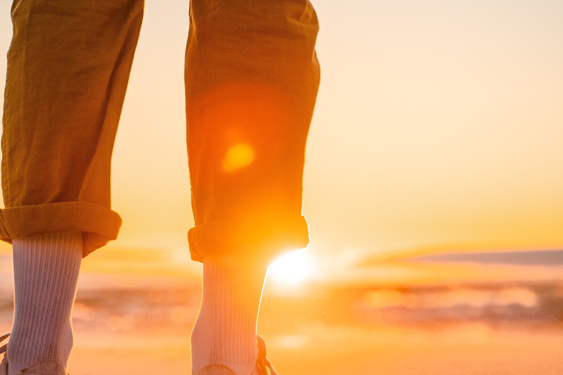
### How much distance separates the camera from the rolled pant cuff located at (59, 221)?
(A) 0.40 meters
(B) 0.70 meters
(C) 1.25 meters
C

### Estimate how far from the lens the white ribbed sock located at (44, 298) is.
(A) 1.27 meters
(B) 0.27 meters
(C) 2.76 meters
(D) 0.58 meters
A

### Let me know the depth of the point at (53, 259).
(A) 5.63 meters
(B) 2.67 meters
(C) 1.26 meters
C

